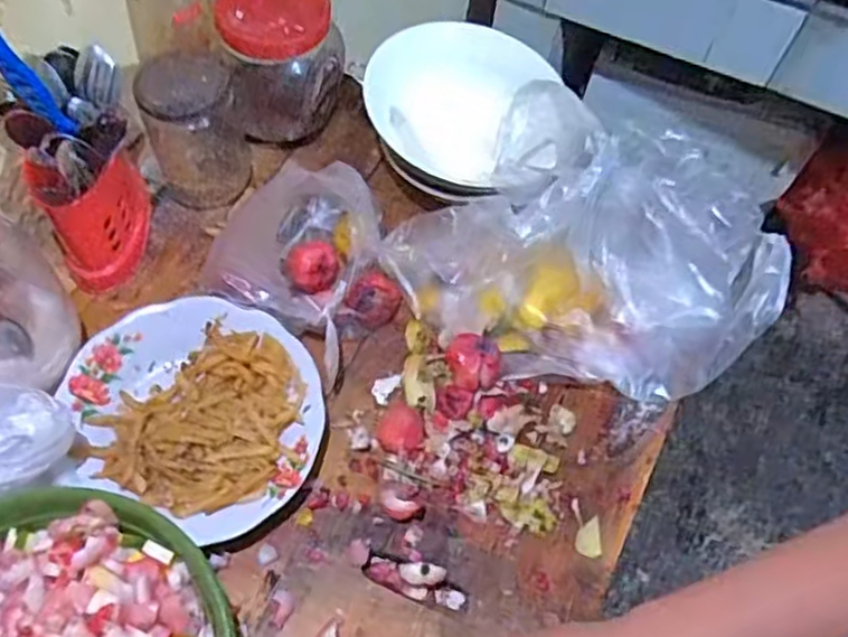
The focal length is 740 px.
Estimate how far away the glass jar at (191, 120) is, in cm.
70.4
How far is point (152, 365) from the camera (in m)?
0.583
